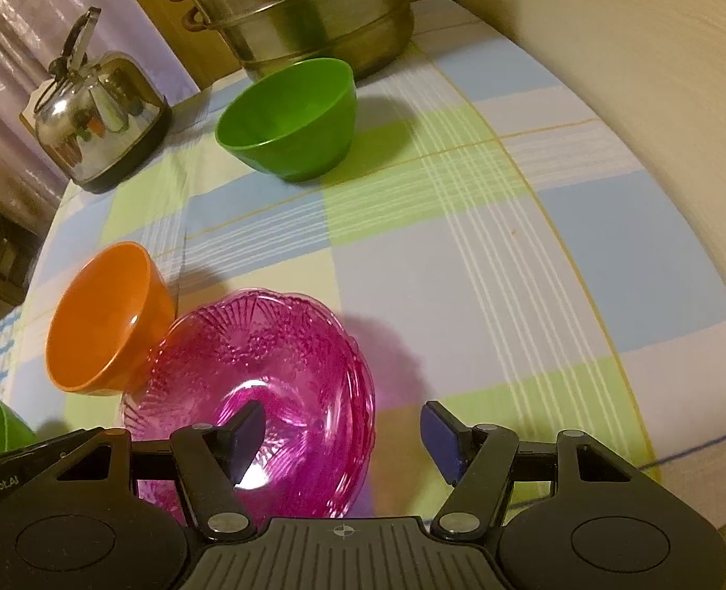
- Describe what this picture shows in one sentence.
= A black two-fingered gripper is held over a table with a checked pastel tablecloth, on which there are a pink glass dish, orange and green bowls, a metal kettle and a large metal pot.
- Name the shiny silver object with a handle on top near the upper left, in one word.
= Kettle
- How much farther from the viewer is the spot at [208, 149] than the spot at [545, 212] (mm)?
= 213
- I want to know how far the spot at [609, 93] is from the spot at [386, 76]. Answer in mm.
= 269
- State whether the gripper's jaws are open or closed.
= Open
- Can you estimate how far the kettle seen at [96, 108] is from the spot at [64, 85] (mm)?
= 97
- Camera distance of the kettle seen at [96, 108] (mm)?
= 430
